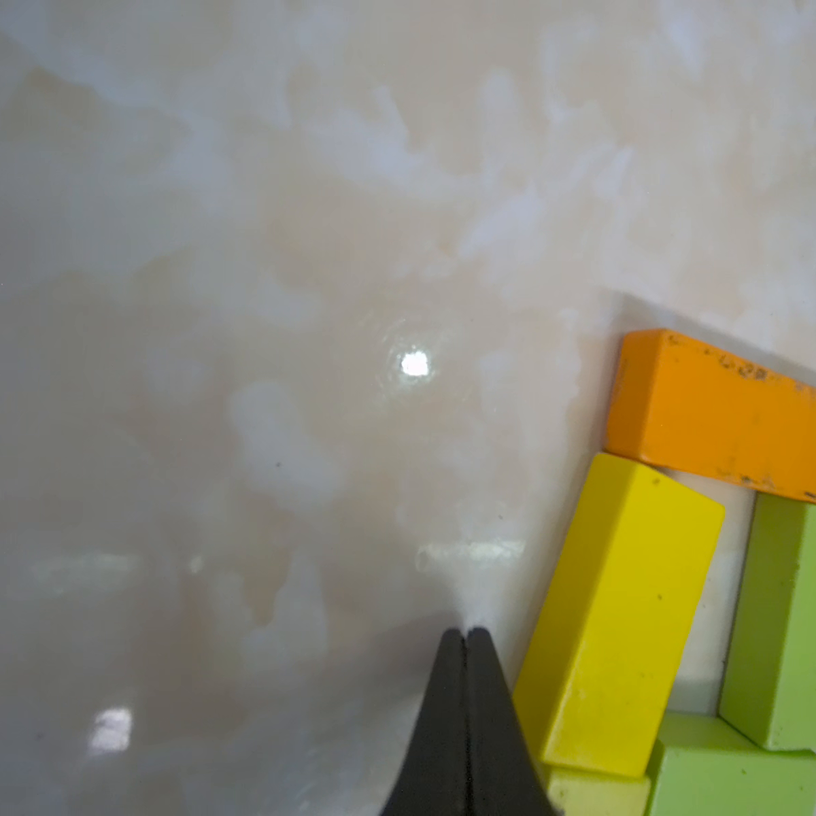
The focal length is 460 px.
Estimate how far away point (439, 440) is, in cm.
9.6
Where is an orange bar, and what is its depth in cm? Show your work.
Position in the image: (708, 415)
Endpoints: (734, 482), (761, 366)
Span in pixels = √((761 - 734)² + (482 - 366)²) = 119 px
Actual span ≈ 2.7 cm
Distance from the camera = focal length × actual span / span in pixels = 460 × 2.7 / 119 = 10.4 cm
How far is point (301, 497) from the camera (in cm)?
8.7
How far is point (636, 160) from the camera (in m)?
0.113
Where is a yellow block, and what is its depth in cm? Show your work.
Position in the image: (613, 627)
Endpoints: (546, 598), (684, 644)
Span in pixels = √((684 - 546)² + (644 - 598)²) = 145 px
Actual span ≈ 3.3 cm
Distance from the camera = focal length × actual span / span in pixels = 460 × 3.3 / 145 = 10.5 cm
